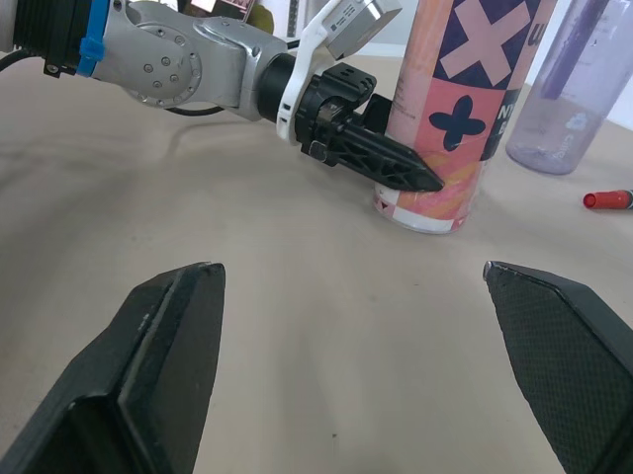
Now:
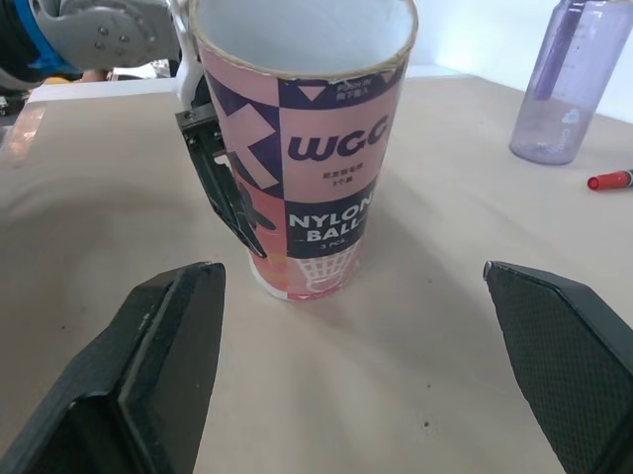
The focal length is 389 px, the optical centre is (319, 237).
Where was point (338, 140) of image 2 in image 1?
moved
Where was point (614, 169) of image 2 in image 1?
[615, 187]
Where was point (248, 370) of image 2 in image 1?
hidden
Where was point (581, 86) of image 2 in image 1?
[593, 88]
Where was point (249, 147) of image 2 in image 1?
moved
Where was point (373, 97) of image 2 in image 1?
moved
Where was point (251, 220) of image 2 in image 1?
moved
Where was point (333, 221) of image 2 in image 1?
moved
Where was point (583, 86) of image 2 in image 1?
[596, 88]
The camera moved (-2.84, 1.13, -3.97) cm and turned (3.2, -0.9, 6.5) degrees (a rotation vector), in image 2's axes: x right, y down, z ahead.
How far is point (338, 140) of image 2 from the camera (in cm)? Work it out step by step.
In image 1: it moved, so can't triangulate
Depth ≈ 13.1 cm
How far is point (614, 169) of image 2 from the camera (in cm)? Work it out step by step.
In image 1: (615, 187)
Lens distortion: small
Corrected for the turn = (615, 187) rotated by (-3.2, 0.9, -6.5) degrees = (616, 175)
Parallax in y = 175 - 169 = 6 px, too small to triangulate
Depth ≈ 39.2 cm
